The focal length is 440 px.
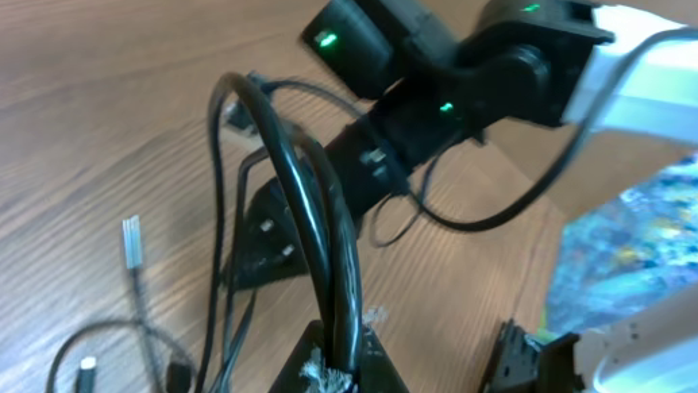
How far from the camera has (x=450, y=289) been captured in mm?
621

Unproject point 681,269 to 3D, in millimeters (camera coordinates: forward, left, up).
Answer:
(886, -674, -148)

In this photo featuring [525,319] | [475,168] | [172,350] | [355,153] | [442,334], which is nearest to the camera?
[355,153]

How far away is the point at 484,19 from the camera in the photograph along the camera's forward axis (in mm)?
256

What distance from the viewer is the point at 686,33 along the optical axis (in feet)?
0.753

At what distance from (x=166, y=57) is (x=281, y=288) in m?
0.347

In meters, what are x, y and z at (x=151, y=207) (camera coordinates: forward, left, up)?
(0.452, 0.204, -0.011)

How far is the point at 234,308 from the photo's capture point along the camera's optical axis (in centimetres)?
44.0

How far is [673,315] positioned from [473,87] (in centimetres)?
25.2

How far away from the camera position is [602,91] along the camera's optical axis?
236mm

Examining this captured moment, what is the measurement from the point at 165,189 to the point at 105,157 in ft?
0.222

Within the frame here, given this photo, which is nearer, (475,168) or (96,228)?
(96,228)

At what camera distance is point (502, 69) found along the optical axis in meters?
0.237

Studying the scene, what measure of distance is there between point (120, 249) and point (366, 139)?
0.270 metres

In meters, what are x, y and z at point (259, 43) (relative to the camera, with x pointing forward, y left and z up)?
(0.702, 0.144, 0.246)

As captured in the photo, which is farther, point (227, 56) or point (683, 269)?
point (683, 269)

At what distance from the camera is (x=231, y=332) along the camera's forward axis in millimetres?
425

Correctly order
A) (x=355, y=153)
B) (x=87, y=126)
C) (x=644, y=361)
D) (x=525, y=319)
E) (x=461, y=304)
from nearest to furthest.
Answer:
(x=355, y=153) < (x=644, y=361) < (x=87, y=126) < (x=461, y=304) < (x=525, y=319)

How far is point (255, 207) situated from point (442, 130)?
131 millimetres

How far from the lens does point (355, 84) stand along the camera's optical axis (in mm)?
290

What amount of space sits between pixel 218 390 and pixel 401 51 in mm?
324

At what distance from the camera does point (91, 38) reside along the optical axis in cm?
52.8

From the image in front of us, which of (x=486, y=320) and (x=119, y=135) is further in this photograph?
(x=486, y=320)
